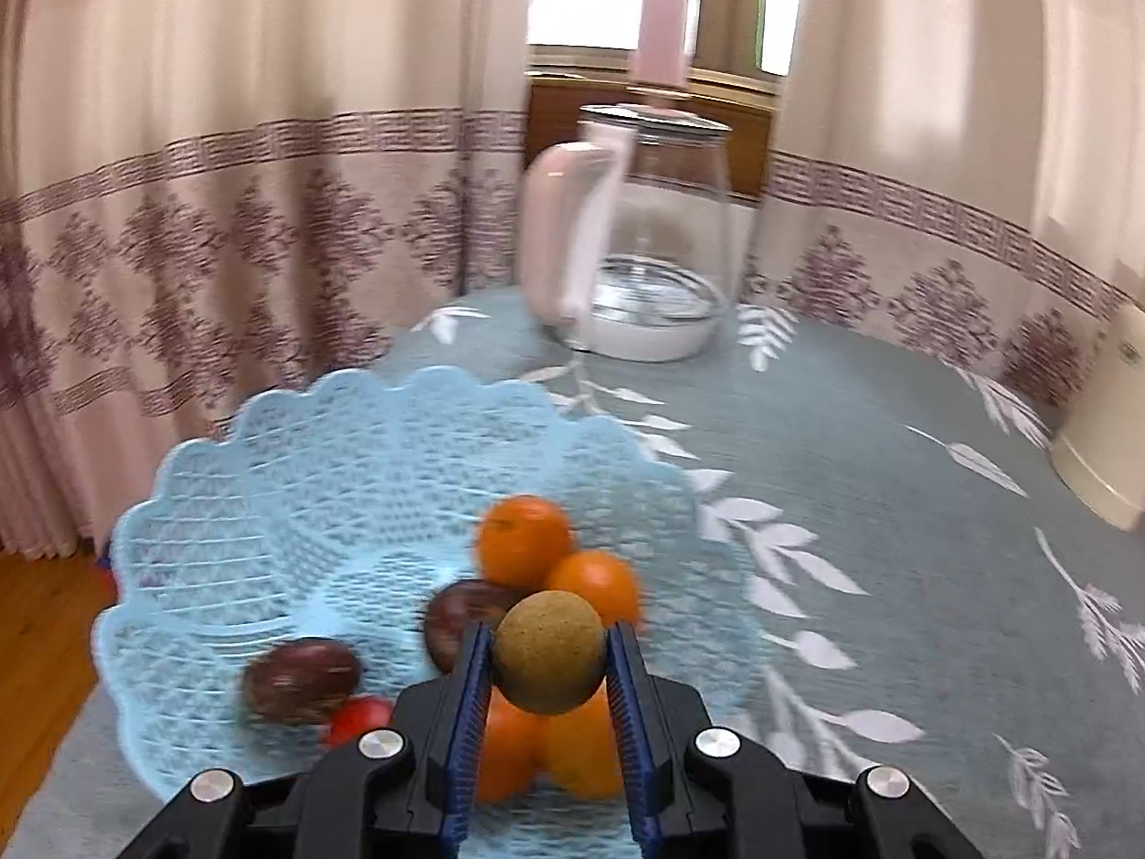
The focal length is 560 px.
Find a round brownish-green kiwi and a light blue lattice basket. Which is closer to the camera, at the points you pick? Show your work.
Round brownish-green kiwi: pixel (548, 652), depth ≈ 11.2 cm
Light blue lattice basket: pixel (259, 485), depth ≈ 20.7 cm
Compare the depths: 11.2 < 20.7
Closer: round brownish-green kiwi
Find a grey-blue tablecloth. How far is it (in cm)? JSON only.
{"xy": [917, 540], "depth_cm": 27.5}
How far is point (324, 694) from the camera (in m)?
0.15
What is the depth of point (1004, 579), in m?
0.25
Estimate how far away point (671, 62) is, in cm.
47.0
